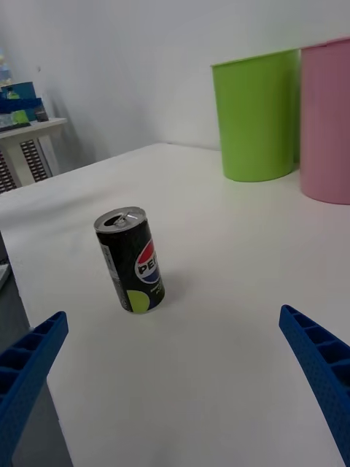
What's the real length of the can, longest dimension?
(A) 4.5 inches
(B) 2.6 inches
(A)
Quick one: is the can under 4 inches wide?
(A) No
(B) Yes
(B)
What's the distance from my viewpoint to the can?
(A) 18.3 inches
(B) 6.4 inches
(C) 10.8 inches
(C)
